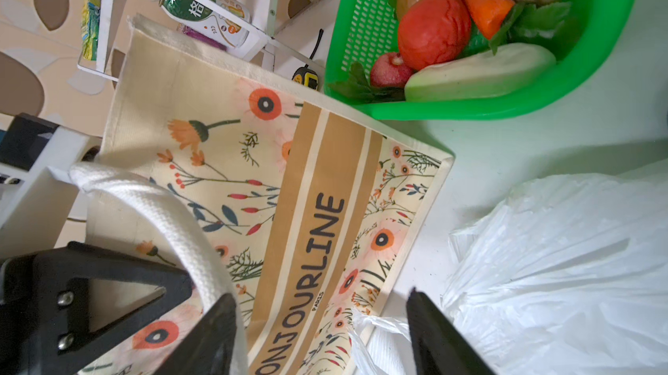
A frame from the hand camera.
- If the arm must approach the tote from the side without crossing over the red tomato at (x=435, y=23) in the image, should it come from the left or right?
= left
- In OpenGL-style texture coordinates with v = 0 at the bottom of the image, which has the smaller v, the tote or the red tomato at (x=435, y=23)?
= the tote
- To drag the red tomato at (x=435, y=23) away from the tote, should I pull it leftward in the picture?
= no
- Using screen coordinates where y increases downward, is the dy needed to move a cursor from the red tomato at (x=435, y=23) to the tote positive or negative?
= positive
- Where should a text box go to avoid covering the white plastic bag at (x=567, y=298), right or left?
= left
